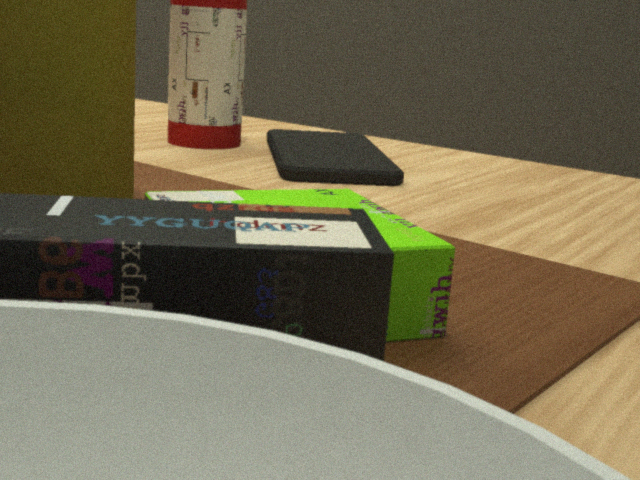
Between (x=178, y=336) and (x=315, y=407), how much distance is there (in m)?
0.027

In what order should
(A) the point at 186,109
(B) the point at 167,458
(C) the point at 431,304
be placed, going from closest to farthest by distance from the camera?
(B) the point at 167,458, (C) the point at 431,304, (A) the point at 186,109

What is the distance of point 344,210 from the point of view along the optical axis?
211mm

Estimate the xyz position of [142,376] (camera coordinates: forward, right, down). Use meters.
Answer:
(0.143, -0.029, 0.023)

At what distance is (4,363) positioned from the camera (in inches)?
5.65

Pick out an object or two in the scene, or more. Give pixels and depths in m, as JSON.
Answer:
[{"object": "phone", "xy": [331, 158], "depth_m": 0.495}]

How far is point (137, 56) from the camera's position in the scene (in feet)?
9.682

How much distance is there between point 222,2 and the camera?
52.2 centimetres

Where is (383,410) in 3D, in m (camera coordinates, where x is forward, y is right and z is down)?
(0.129, 0.009, 0.025)

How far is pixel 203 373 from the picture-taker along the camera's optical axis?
0.142 meters

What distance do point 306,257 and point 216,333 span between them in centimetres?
3.9

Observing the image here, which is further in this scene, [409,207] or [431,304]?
[409,207]

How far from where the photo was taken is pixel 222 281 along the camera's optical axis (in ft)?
0.582

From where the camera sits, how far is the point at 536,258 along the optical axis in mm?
342

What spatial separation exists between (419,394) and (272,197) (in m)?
0.167

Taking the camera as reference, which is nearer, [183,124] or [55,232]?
[55,232]

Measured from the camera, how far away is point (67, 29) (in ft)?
1.028
